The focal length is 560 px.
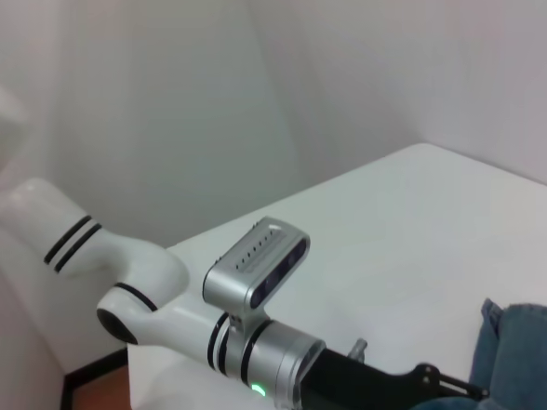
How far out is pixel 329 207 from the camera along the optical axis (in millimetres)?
903

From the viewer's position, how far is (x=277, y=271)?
0.378m

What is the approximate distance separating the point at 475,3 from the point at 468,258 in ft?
1.015

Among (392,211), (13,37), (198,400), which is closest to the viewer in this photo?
(198,400)

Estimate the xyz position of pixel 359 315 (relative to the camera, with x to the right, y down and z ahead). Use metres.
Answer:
(0.095, 0.123, 0.625)

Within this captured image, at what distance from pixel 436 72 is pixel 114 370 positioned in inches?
60.95

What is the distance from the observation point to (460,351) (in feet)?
1.727

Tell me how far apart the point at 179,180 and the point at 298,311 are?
1163 millimetres

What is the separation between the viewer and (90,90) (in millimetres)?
1628

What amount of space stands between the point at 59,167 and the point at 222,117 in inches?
20.52

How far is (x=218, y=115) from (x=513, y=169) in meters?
1.061

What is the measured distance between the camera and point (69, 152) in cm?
170.1

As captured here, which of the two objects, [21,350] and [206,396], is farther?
[21,350]

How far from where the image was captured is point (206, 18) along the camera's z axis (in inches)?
61.78

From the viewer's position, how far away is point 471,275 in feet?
2.045

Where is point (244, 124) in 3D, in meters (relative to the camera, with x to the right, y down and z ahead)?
(-0.089, -0.246, 1.708)

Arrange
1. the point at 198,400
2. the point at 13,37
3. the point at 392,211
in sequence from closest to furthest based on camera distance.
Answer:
the point at 198,400 → the point at 392,211 → the point at 13,37

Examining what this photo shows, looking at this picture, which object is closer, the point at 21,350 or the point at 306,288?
the point at 306,288

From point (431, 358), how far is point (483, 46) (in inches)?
15.95

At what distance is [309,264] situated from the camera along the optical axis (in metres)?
0.762

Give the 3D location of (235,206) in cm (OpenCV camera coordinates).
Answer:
(-12.2, 0.6, 182.5)

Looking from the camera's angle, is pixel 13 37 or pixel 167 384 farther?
pixel 13 37

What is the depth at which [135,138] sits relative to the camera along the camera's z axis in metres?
1.699
